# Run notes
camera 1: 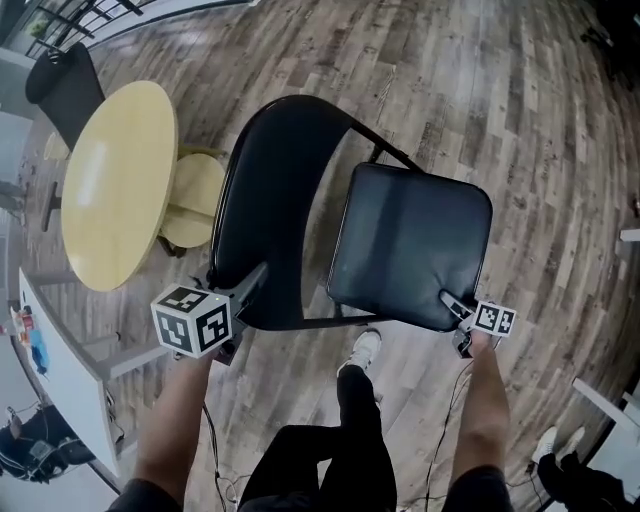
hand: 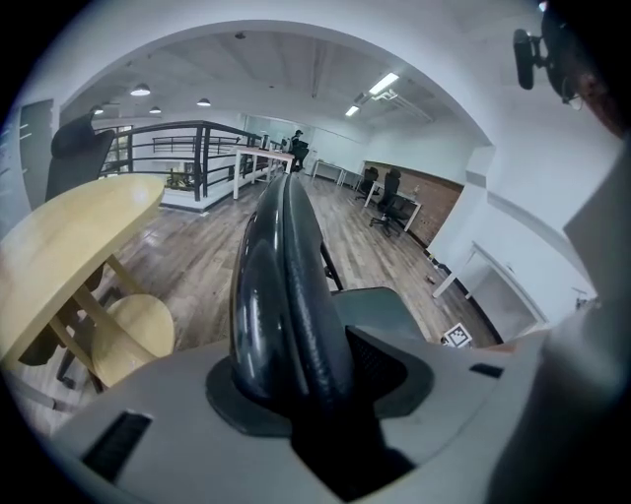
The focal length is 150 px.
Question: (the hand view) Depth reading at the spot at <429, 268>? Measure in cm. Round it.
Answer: 214 cm.

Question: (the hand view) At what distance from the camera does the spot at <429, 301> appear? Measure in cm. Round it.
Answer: 142 cm.

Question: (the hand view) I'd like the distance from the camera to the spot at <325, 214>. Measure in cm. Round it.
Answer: 270 cm.

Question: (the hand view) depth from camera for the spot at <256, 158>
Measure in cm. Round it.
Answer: 283 cm.

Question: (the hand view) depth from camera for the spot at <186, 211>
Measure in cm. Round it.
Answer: 154 cm.

